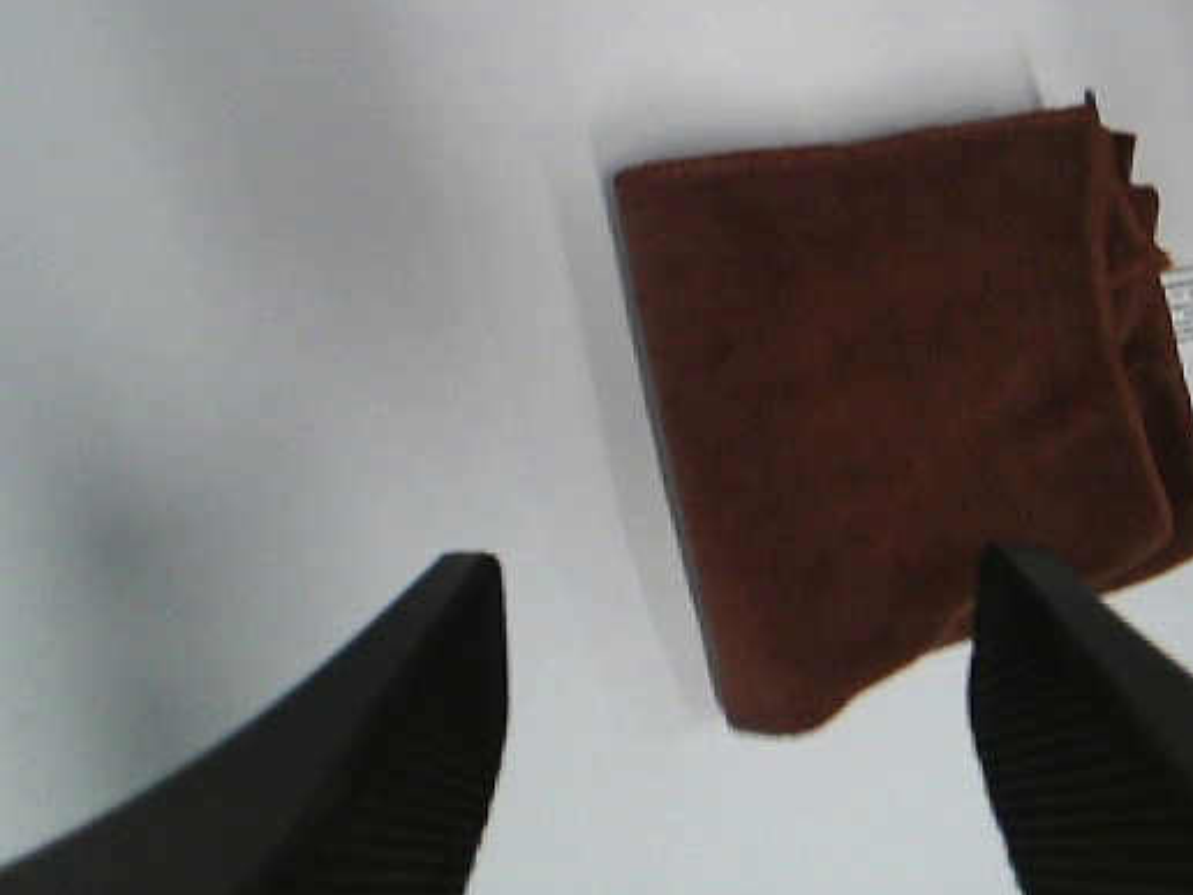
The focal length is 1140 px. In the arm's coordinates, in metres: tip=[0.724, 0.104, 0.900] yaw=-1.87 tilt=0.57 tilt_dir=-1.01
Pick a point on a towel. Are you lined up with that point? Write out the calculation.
Towel: pixel (907, 341)
Spot straight below the gripper: (447, 493)
Gap right in the picture ≈ 0.118 m
Gap up in the picture ≈ 0.041 m
Picture right, in the arm's axes = (cos(yaw), sin(yaw)) = (cos(-1.87), sin(-1.87)) = (-0.295, -0.956)
Picture up, in the arm's axes = (-sin(yaw), cos(yaw)) = (0.956, -0.295)
Move = gap right × picture right + gap up × picture up = 0.118 × (-0.295, -0.956) + 0.041 × (0.956, -0.295) = (0.004, -0.125) m
New position = tip + move = (0.724, 0.104) + (0.004, -0.125) = (0.728, -0.021) m
Length of the move = √(0.004² + (-0.125)²) = 0.125 m
Lined up (within 0.02 m)? 0.125 ≥ 0.02, so no
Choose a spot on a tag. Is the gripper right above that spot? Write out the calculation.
Tag: pixel (1189, 294)
Spot straight below the gripper: (447, 493)
Gap right in the picture ≈ 0.229 m
Gap up in the picture ≈ 0.060 m
Picture right, in the arm's axes = (cos(yaw), sin(yaw)) = (cos(-1.87), sin(-1.87)) = (-0.295, -0.956)
Picture up, in the arm's axes = (-sin(yaw), cos(yaw)) = (0.956, -0.295)
Move = gap right × picture right + gap up × picture up = 0.229 × (-0.295, -0.956) + 0.060 × (0.956, -0.295) = (-0.010, -0.237) m
New position = tip + move = (0.724, 0.104) + (-0.010, -0.237) = (0.714, -0.133) m
Length of the move = √((-0.010)² + (-0.237)²) = 0.237 m
Lined up (within 0.02 m)? 0.237 ≥ 0.02, so no
